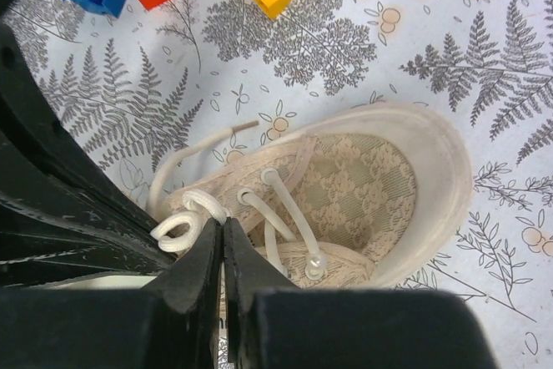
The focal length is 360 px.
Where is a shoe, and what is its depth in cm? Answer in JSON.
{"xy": [353, 189], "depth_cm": 18.2}
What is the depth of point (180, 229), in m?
0.17
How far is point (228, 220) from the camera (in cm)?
13.9
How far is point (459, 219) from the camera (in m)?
0.16
